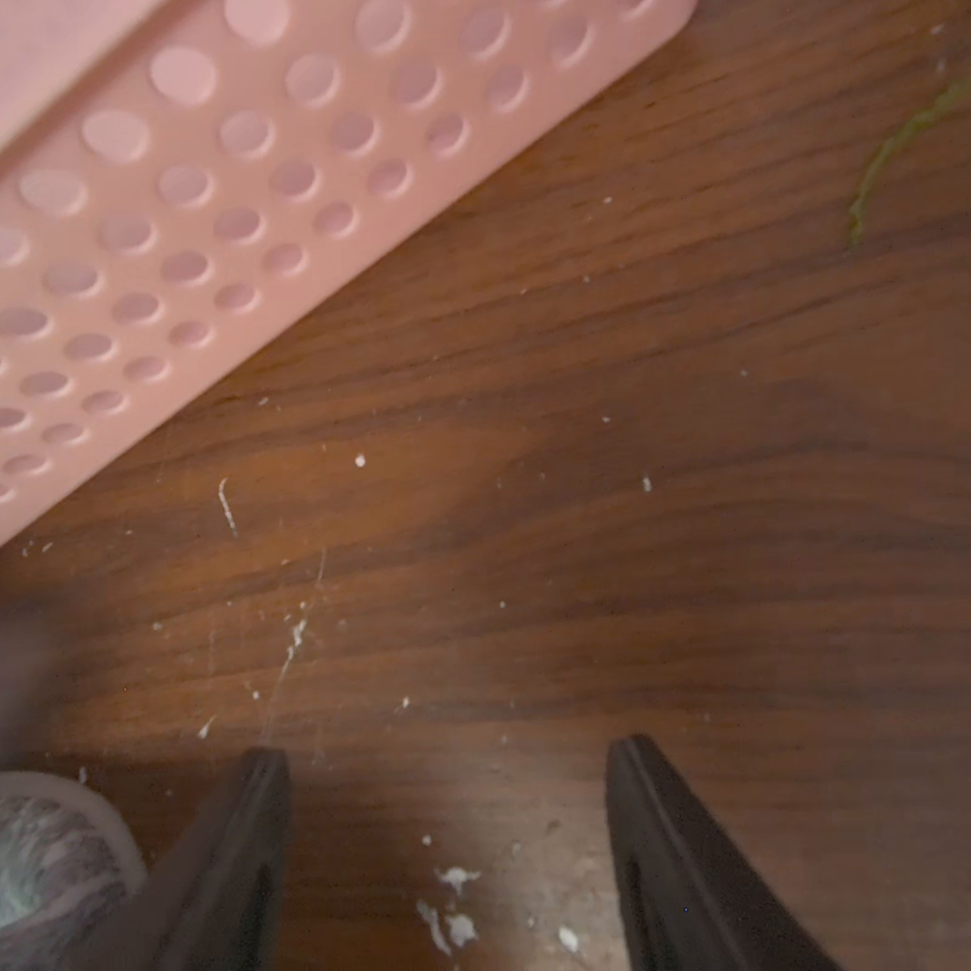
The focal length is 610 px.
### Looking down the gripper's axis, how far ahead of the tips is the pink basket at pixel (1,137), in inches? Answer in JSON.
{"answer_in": 1.4}

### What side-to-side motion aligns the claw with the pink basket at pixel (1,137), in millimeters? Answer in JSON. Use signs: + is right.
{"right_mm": -62}

